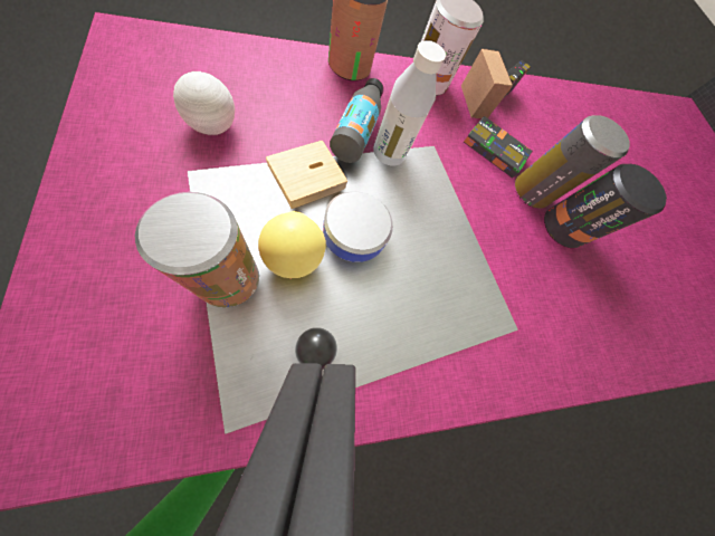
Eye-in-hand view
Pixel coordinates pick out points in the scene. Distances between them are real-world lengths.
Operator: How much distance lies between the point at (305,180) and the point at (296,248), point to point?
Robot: 0.127 m
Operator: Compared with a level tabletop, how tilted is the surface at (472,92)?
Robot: 90°
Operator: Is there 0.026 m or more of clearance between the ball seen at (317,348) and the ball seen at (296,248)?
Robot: yep
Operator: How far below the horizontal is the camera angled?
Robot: 67°
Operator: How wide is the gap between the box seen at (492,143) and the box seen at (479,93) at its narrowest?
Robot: 0.012 m
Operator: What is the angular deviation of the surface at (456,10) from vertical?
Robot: 90°
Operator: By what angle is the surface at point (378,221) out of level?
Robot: 0°
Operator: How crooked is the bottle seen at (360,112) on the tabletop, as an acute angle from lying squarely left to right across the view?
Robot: 71°
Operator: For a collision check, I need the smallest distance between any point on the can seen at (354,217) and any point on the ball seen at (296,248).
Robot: 0.007 m
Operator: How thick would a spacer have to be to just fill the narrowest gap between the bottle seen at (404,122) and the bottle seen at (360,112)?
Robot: 0.009 m
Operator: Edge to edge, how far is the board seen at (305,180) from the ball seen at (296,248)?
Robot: 0.034 m
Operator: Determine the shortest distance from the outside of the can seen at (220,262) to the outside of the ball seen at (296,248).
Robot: 0.006 m
